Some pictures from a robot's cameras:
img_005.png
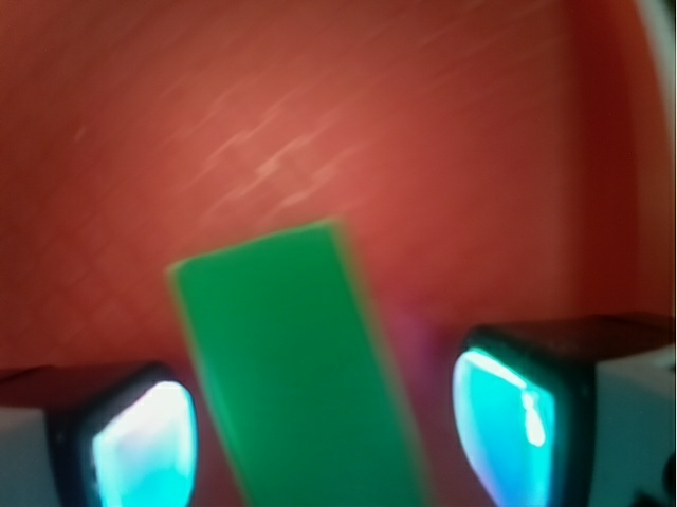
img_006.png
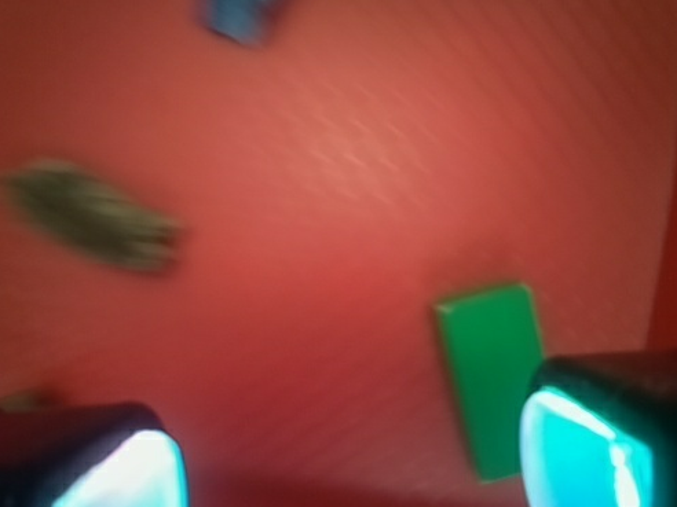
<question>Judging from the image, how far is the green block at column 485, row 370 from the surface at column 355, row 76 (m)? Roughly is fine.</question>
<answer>Around 0.12 m</answer>
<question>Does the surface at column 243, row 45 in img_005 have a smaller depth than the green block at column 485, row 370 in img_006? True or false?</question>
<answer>True</answer>
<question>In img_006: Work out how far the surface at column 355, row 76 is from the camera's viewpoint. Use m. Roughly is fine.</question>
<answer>Around 0.17 m</answer>
